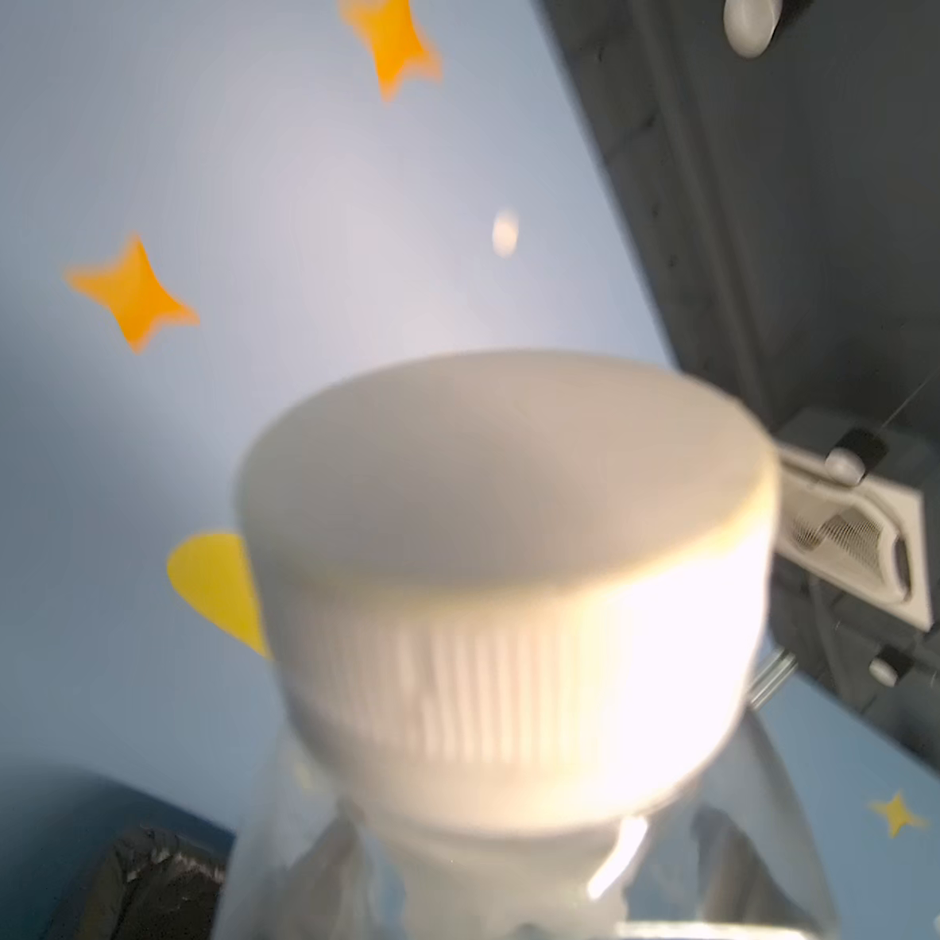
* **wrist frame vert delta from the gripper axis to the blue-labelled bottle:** 3.8 cm up.
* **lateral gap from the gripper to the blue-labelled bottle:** 0.6 cm left.
